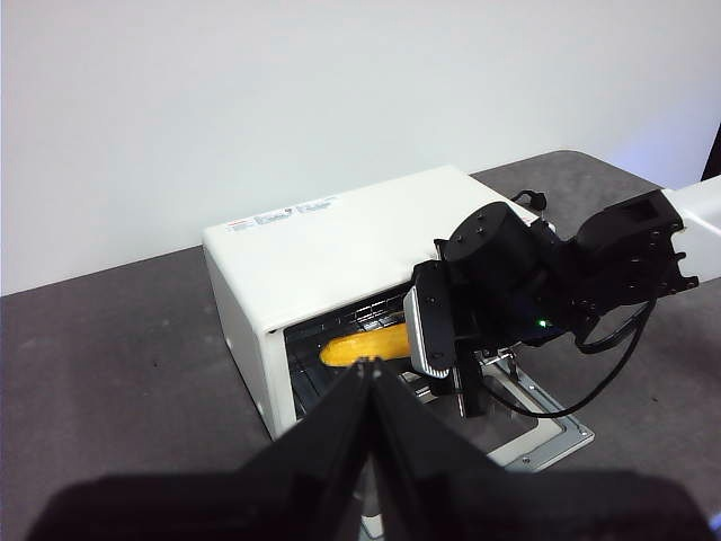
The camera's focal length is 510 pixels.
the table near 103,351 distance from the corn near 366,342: 44.3 cm.
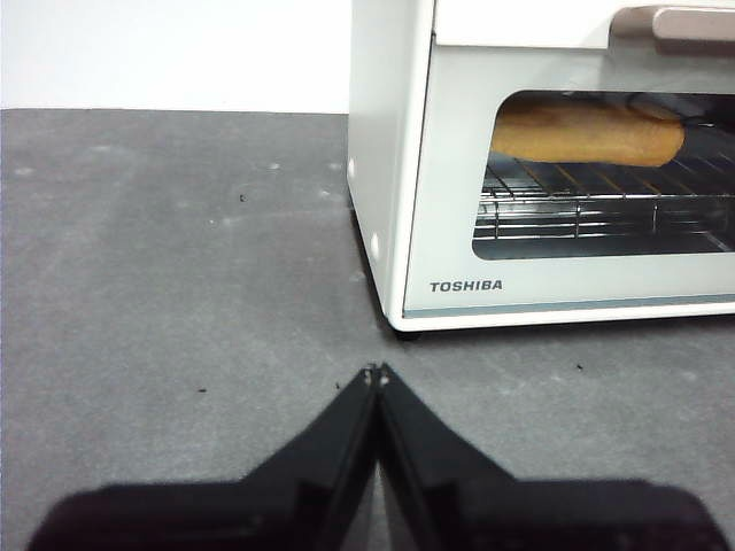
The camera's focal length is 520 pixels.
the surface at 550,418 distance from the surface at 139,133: 53.8 cm.
